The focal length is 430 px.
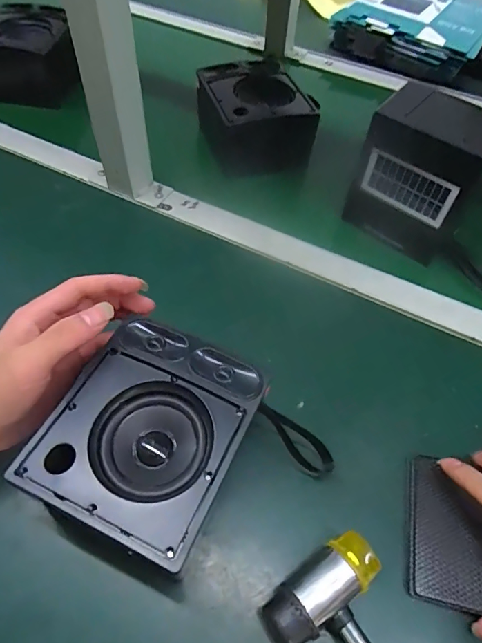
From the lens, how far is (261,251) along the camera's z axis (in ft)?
1.59

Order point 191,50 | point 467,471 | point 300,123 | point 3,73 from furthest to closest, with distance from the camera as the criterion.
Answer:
point 191,50 → point 3,73 → point 300,123 → point 467,471

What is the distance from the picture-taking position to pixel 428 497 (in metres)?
0.33

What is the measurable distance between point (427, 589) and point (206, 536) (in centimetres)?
15.6

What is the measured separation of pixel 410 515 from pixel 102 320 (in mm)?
270

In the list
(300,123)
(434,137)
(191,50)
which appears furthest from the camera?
(191,50)

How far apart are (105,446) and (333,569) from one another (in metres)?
0.17

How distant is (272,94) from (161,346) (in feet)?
1.26

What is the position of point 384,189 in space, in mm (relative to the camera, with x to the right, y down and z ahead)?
(152, -140, 458)

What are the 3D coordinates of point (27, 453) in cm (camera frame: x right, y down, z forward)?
(-13.2, 8.2, 26.9)

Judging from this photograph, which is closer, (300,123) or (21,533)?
(21,533)

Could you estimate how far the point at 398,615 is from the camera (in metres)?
0.29

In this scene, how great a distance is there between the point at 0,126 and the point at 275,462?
1.926ft

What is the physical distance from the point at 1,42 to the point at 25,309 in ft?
1.58

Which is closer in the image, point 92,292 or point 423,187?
point 92,292

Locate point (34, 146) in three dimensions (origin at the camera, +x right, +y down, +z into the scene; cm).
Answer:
(-27.3, -23.0, 57.1)

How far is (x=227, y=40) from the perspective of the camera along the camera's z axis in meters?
0.74

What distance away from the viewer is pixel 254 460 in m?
0.34

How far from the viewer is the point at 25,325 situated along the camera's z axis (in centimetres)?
29.1

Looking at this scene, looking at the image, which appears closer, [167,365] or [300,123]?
[167,365]

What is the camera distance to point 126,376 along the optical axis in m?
0.30

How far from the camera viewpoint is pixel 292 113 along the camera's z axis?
1.668 feet

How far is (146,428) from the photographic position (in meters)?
0.30
